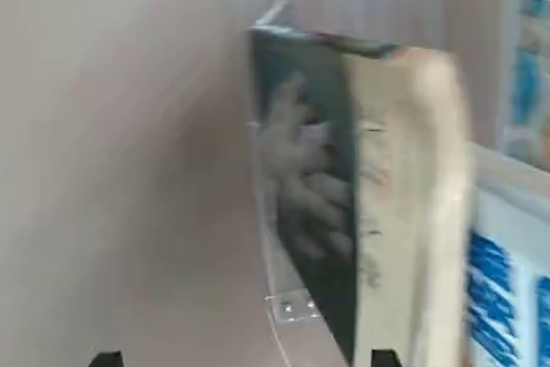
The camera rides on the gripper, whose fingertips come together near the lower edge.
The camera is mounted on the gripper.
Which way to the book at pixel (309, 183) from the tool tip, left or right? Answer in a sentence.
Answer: In this image, the book at pixel (309, 183) sits on the gripper's right.
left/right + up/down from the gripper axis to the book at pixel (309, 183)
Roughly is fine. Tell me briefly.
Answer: Move 3 centimeters to the right and 4 centimeters up.
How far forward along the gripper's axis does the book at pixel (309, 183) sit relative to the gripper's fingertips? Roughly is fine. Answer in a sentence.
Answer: In the gripper's forward direction, the gap from the tips to the book at pixel (309, 183) measures 13 centimeters.
